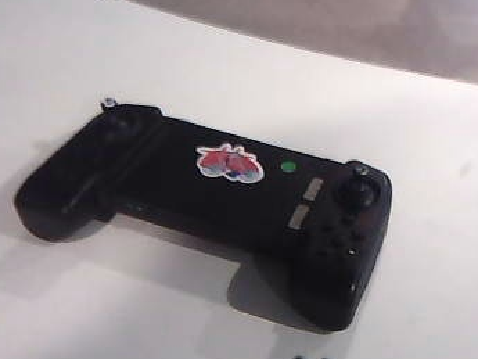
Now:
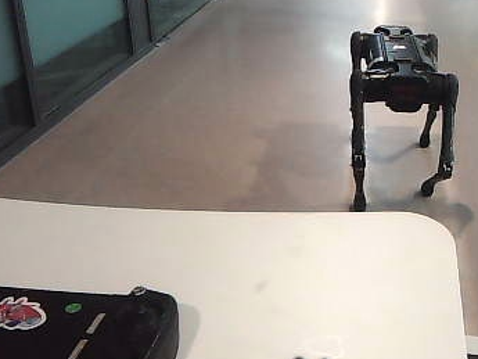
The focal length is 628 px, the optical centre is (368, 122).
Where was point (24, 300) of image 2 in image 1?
[241, 149]
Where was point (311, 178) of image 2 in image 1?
[462, 13]
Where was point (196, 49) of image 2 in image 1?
out of view
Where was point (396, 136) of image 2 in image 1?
out of view
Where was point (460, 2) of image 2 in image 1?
out of view
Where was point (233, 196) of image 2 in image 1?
[383, 21]
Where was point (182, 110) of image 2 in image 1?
out of view
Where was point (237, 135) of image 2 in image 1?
out of view
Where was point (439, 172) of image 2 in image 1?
out of view
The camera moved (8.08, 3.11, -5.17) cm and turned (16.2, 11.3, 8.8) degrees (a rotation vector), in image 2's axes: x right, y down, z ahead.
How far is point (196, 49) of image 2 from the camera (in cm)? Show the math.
Same point in image 1: out of view, so can't triangulate
Depth ~ 341.6 cm
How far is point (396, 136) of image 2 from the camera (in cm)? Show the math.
Same point in image 1: out of view, so can't triangulate
Depth ~ 247.1 cm
